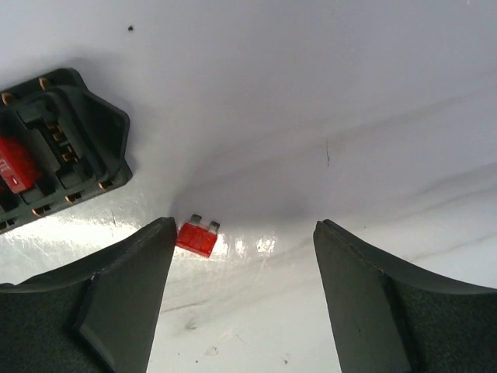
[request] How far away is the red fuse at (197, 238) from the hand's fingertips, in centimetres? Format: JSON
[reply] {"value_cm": 2.2}
